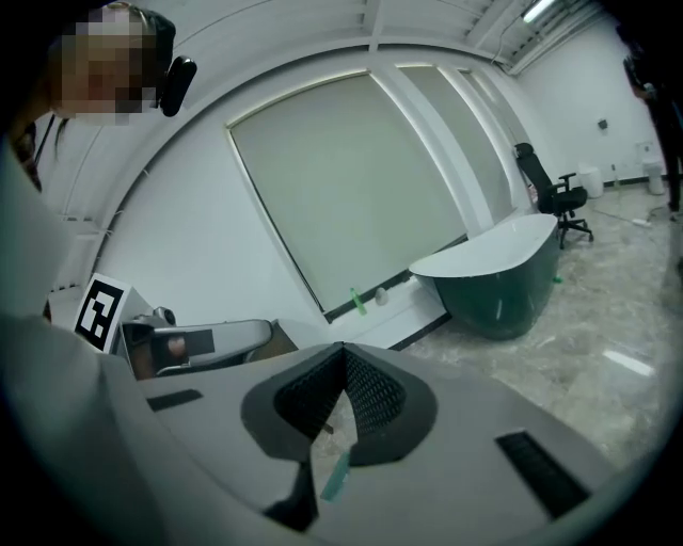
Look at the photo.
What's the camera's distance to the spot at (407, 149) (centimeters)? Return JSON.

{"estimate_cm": 121.1}

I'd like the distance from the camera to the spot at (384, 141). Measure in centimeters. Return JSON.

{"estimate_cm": 119.3}

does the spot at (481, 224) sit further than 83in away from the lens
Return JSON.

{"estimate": false}

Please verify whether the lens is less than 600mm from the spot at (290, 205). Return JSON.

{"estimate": false}

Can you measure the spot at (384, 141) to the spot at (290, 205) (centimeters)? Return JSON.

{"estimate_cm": 100.8}

